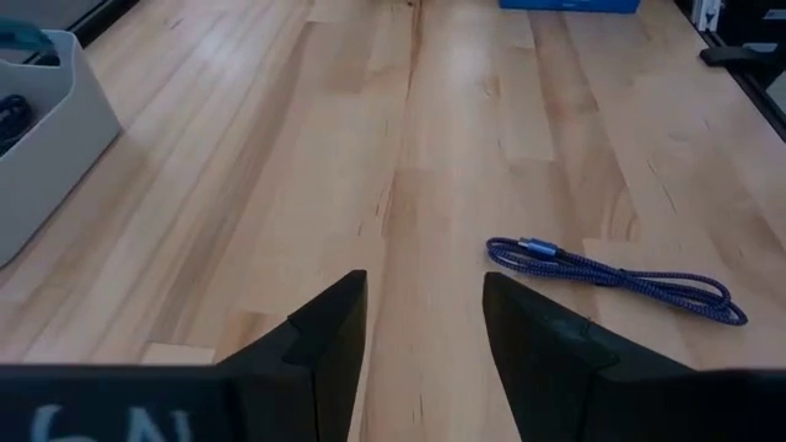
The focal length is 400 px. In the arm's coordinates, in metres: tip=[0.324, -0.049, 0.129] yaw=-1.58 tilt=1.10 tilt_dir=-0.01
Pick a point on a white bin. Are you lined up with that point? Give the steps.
White bin: at (44, 165)
Where the gripper would land if lowered straight down: (416, 438)
Error right in the image ~ -0.276 m
Error up in the image ~ 0.175 m
Image right, in the arm's axes = (cos(yaw), sin(yaw)) = (cos(-1.58), sin(-1.58)) = (-0.009, -1.000)
Image up, in the arm's axes = (-sin(yaw), cos(yaw)) = (1.000, -0.009)
Move = error right * image right + error up * image up = -0.276 * (-0.009, -1.000) + 0.175 * (1.000, -0.009) = (0.177, 0.274) m
Target = tip + move = (0.324, -0.049) + (0.177, 0.274) = (0.501, 0.225) m
Length of the move = sqrt(0.177**2 + 0.274**2) = 0.326 m
Lined up (within 0.02 m)? 0.326 >= 0.02, so no
